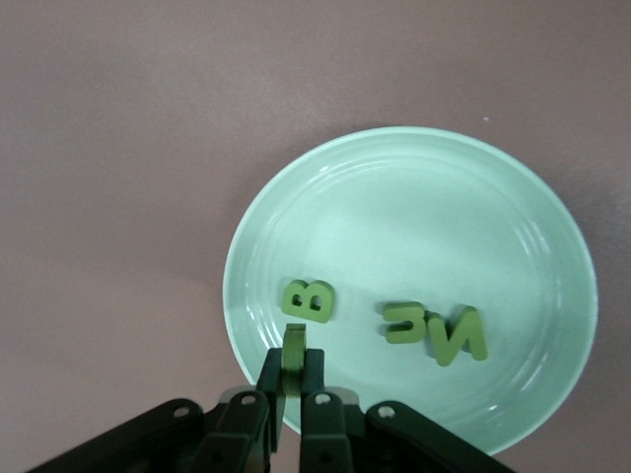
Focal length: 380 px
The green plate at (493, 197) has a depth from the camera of 205 mm.
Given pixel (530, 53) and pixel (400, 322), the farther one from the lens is pixel (400, 322).
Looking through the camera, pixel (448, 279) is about 223 mm away.
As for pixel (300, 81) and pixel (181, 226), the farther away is pixel (181, 226).
